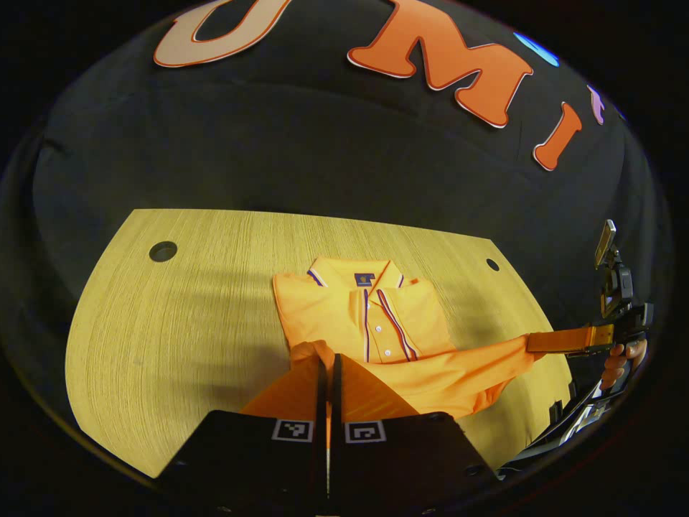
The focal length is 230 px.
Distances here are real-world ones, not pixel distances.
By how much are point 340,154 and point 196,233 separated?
33.6cm

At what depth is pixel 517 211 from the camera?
0.627 metres

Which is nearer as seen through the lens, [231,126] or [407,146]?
[231,126]

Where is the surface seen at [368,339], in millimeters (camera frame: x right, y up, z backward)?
(37, -136, -320)

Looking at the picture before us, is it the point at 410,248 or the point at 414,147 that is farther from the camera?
the point at 410,248

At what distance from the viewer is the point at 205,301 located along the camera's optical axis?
0.294 metres

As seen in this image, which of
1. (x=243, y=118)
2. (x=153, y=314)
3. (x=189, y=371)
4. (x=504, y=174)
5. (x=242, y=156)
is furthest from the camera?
(x=504, y=174)

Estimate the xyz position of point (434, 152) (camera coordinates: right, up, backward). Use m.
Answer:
(0.198, 0.259, -0.422)

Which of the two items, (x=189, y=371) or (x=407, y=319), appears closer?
(x=189, y=371)

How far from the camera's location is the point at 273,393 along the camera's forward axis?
0.295 feet

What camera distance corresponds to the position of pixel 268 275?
0.370m

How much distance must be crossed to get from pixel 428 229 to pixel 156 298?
0.681m

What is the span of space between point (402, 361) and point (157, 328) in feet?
1.200

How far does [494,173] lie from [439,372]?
553 mm

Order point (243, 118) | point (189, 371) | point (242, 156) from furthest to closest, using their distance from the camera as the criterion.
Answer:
point (242, 156) → point (243, 118) → point (189, 371)

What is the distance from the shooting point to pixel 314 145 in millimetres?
376

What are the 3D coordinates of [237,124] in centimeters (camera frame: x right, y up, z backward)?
(-18.2, 27.0, -30.6)

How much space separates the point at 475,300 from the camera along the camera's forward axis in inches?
18.31

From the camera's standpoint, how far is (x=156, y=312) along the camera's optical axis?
24.7 cm

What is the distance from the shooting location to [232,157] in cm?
35.7

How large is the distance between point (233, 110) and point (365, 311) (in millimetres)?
446

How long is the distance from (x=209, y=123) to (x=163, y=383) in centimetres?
46.6

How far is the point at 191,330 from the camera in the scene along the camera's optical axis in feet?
0.828
